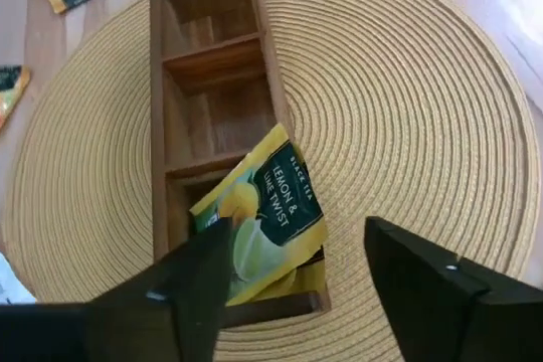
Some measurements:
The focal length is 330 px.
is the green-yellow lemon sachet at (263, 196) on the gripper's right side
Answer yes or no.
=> no
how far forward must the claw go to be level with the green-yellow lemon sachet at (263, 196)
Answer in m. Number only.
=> 0.045
